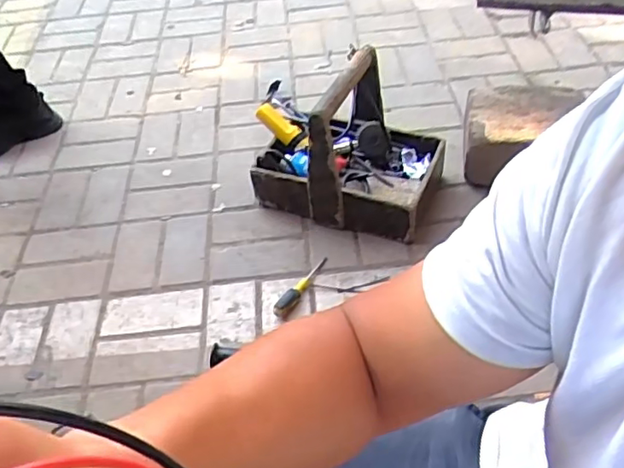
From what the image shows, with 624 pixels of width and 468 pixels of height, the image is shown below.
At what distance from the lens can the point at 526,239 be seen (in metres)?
0.298

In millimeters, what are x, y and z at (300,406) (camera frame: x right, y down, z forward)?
(-6, 98, 340)

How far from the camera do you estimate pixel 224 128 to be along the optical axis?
150.9 cm

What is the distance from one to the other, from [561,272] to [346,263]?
874 millimetres

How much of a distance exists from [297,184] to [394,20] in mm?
916

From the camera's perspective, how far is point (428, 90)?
155.1 cm

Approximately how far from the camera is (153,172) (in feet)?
4.576

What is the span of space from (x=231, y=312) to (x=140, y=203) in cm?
38.9

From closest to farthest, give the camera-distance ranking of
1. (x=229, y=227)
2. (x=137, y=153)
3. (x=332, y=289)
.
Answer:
(x=332, y=289) → (x=229, y=227) → (x=137, y=153)

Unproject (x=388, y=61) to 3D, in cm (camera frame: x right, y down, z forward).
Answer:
(21.4, -47.8, 165.5)

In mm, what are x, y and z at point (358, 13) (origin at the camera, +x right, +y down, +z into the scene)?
(156, -733, 1979)

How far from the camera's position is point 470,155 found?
118.1 centimetres

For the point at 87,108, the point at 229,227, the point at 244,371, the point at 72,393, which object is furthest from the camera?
the point at 87,108

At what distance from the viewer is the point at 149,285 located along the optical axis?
3.749 ft

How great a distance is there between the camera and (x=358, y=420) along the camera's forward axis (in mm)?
373

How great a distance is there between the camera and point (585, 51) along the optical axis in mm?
1616

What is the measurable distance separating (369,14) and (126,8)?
83.5 cm

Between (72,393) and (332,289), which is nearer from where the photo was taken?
(72,393)

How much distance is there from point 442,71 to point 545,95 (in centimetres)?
41.3

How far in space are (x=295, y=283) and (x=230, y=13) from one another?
1.242 metres

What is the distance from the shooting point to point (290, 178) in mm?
1191

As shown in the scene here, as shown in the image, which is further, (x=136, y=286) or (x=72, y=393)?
(x=136, y=286)
